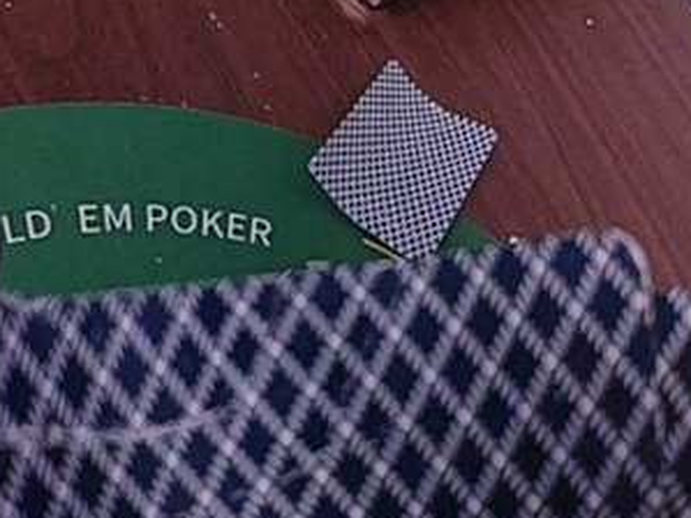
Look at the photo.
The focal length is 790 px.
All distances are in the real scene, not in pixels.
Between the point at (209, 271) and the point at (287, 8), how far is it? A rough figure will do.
I'd say 14 centimetres.
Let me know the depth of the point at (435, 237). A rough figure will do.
Roughly 31 centimetres.
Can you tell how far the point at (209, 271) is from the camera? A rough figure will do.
The point at (209, 271) sits about 27 centimetres away.
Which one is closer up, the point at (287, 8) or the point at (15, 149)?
The closer one is the point at (15, 149).
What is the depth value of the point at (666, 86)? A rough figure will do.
Approximately 45 centimetres.
